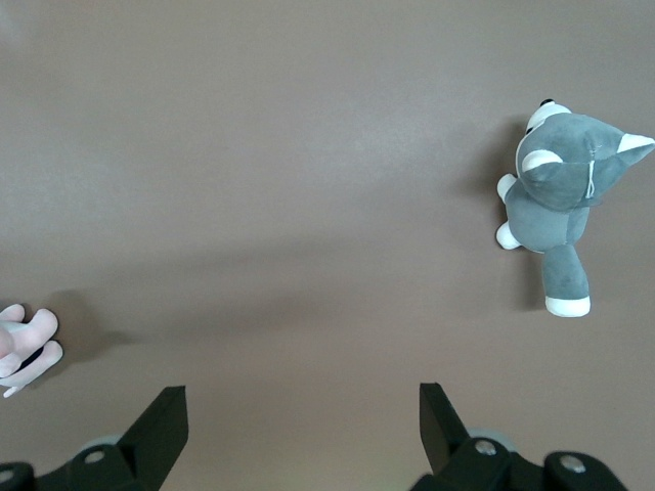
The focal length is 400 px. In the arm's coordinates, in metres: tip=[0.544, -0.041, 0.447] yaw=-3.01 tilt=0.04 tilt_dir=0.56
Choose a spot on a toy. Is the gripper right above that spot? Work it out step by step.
Toy: pixel (571, 155)
Going straight down, the gripper lands at: (331, 246)
Error right in the image ≈ 0.271 m
Error up in the image ≈ 0.118 m
Image right, in the arm's axes = (cos(yaw), sin(yaw)) = (cos(-3.01), sin(-3.01)) = (-0.991, -0.131)
Image up, in the arm's axes = (-sin(yaw), cos(yaw)) = (0.131, -0.991)
Move = error right * image right + error up * image up = 0.271 * (-0.991, -0.131) + 0.118 * (0.131, -0.991) = (-0.253, -0.152) m
New position = tip + move = (0.544, -0.041) + (-0.253, -0.152) = (0.291, -0.193) m
Distance to move = sqrt((-0.253)^2 + (-0.152)^2) = 0.295 m
Lined up (within 0.02 m)? 0.295 >= 0.02, so no
